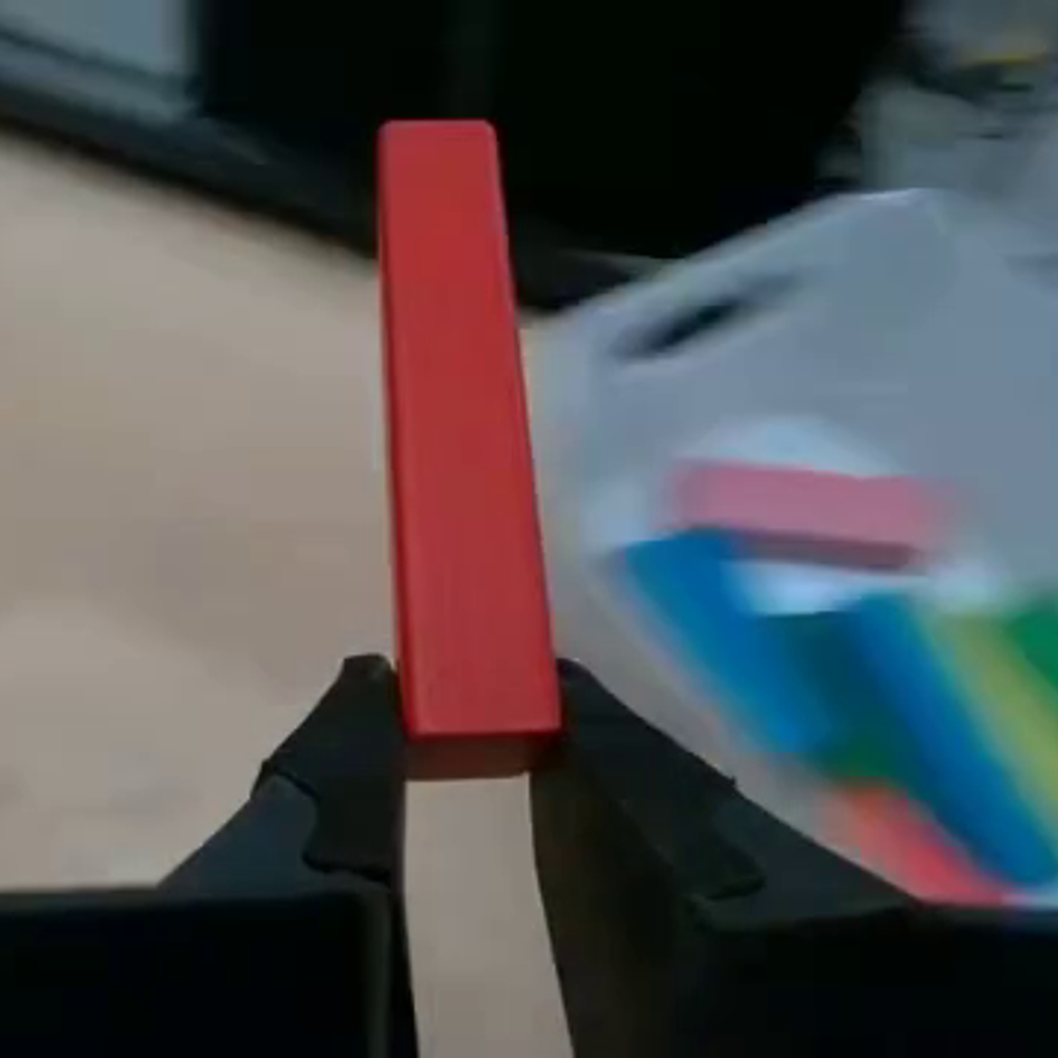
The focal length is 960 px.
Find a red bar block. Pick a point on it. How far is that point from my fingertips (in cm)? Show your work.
Where the fingertips would meet: at (485, 695), depth ≈ 10.9 cm
Red bar block: at (806, 515), depth ≈ 27.3 cm
Forward = object depth − fingertip depth = 27.3 − 10.9 = 16.4 cm
Right of the fingertips ≈ 10.8 cm
Down from the fingertips ≈ -2.3 cm
Straight-line distance = √(forward² + right² + down²) = √(16.4² + 10.8² + (-2.3)²) = 19.8 cm
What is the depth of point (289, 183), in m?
0.343
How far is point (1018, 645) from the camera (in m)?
0.253
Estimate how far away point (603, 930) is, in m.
0.077
